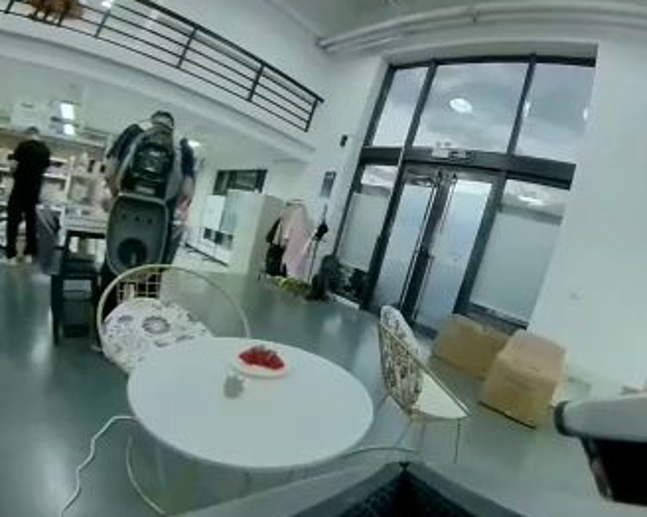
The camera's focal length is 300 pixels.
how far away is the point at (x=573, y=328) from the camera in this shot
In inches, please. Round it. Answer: 93 inches
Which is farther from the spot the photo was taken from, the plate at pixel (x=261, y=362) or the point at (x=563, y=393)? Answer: The point at (x=563, y=393)
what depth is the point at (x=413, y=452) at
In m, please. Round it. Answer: 1.37 meters
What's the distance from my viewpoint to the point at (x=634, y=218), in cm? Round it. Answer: 209 centimeters
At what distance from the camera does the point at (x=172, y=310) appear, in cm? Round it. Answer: 114 centimeters
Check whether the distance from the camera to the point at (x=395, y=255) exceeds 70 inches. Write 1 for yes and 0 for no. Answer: 1
